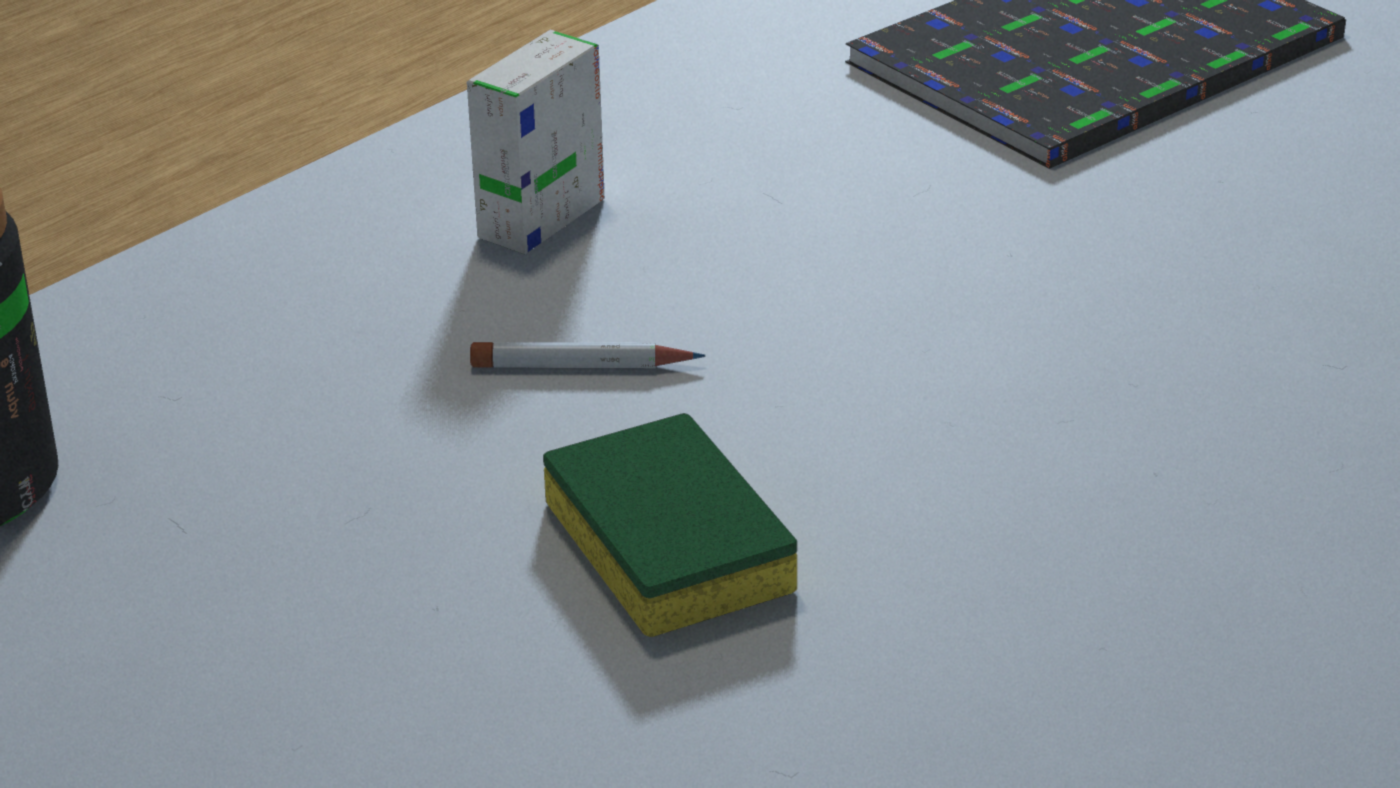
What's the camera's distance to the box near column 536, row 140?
roughly 1.33m

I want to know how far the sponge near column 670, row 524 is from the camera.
roughly 1.12m

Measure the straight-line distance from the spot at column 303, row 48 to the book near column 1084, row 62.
roughly 2.16m

